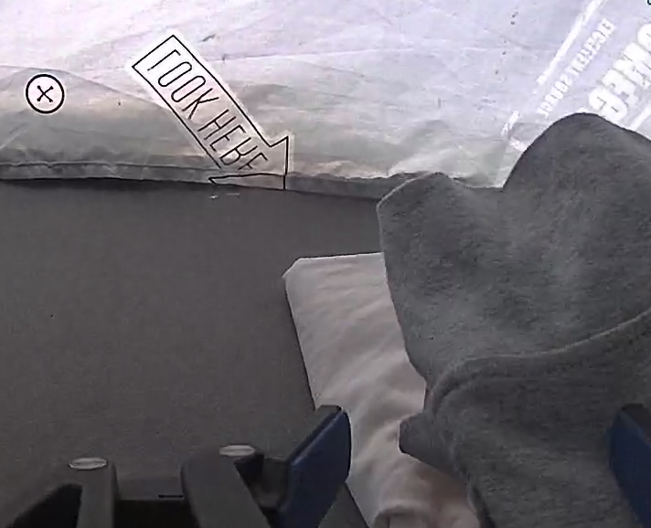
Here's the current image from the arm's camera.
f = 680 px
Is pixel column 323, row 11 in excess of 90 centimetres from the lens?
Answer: No.
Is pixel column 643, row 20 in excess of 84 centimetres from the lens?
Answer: No.
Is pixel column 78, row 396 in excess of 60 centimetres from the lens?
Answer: No.
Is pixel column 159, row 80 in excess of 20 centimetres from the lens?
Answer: Yes.
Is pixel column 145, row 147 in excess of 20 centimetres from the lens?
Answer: Yes.
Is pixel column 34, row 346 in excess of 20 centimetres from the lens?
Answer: Yes.
